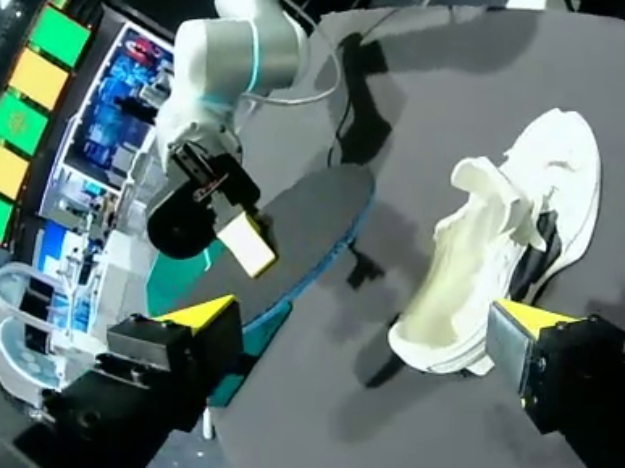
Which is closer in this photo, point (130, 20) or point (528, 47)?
point (528, 47)

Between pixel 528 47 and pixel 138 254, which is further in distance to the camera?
pixel 138 254

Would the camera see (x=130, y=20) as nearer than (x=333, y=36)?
No

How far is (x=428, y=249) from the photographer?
0.402 m

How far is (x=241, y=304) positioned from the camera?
214 millimetres

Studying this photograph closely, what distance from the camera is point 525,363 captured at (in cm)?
7.6

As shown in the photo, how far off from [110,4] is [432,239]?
6.902m

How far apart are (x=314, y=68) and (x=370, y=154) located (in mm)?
413

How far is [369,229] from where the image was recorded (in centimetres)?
49.0

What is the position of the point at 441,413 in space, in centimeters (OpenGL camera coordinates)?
(12.9, -20.5, -32.1)

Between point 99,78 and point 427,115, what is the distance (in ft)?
21.949

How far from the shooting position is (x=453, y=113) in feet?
1.411

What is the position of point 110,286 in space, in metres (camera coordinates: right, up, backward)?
(-3.440, -1.003, -5.027)

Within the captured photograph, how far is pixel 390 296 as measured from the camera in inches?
16.80

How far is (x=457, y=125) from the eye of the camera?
419mm

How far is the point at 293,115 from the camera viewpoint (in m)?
0.801

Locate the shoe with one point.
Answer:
(507, 236)

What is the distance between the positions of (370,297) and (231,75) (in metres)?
0.330
